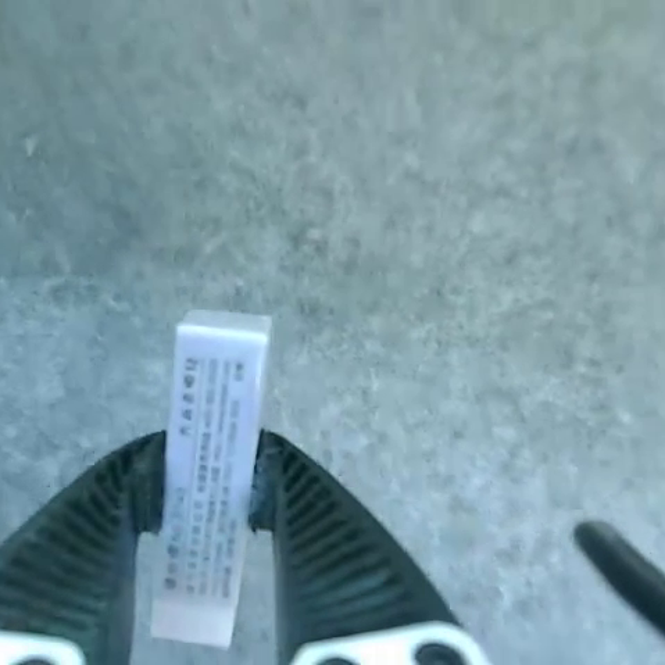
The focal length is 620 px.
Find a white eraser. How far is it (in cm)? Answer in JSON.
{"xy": [211, 443], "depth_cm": 11.5}
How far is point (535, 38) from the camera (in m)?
0.179
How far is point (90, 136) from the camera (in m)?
0.195
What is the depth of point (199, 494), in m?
0.118
